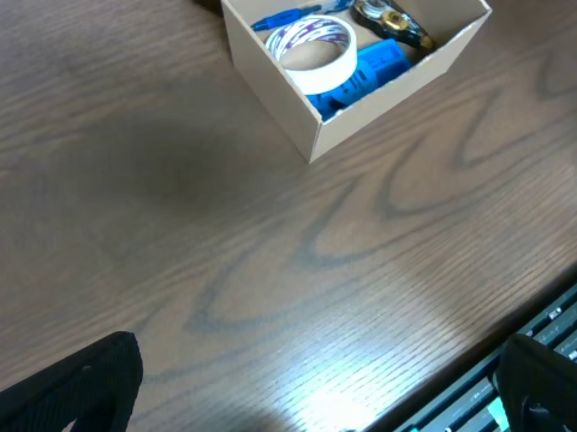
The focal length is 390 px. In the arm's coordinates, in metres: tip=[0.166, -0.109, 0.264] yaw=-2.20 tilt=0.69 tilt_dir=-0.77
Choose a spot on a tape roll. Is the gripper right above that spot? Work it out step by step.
Tape roll: pixel (317, 28)
Where the gripper would land: (283, 318)
Gap right in the image ≈ 0.028 m
Gap up in the image ≈ 0.291 m
Image right, in the arm's axes = (cos(yaw), sin(yaw)) = (cos(-2.20), sin(-2.20)) = (-0.589, -0.808)
Image up, in the arm's axes = (-sin(yaw), cos(yaw)) = (0.808, -0.589)
Move = gap right × image right + gap up × image up = 0.028 × (-0.589, -0.808) + 0.291 × (0.808, -0.589) = (0.219, -0.194) m
Goal = tip + move = (0.166, -0.109) + (0.219, -0.194) = (0.385, -0.303) m
Length of the move = √(0.219² + (-0.194)²) = 0.293 m
Lined up (within 0.02 m)? 0.293 ≥ 0.02, so no
